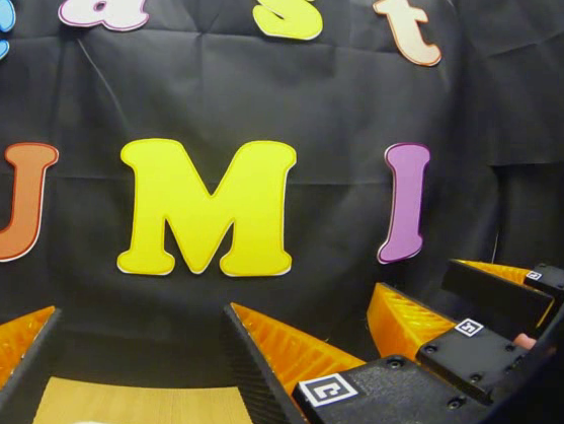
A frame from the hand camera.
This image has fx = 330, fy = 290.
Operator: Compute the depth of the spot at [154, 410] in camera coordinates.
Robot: approximately 50.1 cm
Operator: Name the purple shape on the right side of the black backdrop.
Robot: A letter I
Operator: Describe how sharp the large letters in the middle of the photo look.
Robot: Fairly sharp and readable
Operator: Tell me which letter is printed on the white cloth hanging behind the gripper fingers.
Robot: The cloth behind the gripper fingers is black, not white, and it has several colourful letters on it.
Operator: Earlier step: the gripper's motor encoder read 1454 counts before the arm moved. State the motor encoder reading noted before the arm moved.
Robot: 1454 counts
